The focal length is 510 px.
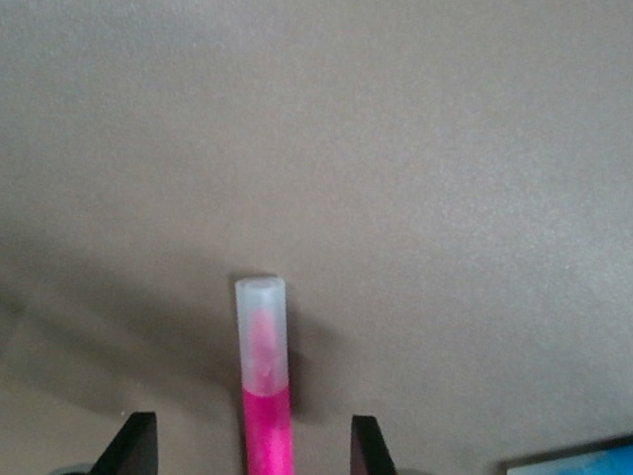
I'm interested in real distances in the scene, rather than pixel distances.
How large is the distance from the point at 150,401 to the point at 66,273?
5.2 centimetres

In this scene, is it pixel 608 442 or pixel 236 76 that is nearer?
pixel 236 76

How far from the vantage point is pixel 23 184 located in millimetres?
152

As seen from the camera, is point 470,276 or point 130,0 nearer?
point 130,0

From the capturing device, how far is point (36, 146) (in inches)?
5.91

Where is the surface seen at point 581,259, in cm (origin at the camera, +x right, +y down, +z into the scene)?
(8.6, 0.8, 17.2)

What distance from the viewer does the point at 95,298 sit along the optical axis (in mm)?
161

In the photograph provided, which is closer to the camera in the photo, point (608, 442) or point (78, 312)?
point (78, 312)

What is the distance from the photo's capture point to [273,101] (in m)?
0.15

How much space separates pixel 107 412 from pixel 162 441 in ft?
0.07

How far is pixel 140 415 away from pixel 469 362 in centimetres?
11.0

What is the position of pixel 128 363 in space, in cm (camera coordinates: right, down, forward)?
(-6.3, 4.2, 16.6)

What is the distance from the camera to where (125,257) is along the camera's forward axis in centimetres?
15.9

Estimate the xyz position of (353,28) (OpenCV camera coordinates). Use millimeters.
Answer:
(10, -60, 152)

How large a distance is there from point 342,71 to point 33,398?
0.15m

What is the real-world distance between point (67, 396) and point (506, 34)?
0.593 ft

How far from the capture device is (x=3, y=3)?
14.2 centimetres

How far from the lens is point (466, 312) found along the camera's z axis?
17.2 centimetres

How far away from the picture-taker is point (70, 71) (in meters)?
0.15

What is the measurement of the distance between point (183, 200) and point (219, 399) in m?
0.07

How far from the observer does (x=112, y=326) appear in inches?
6.42
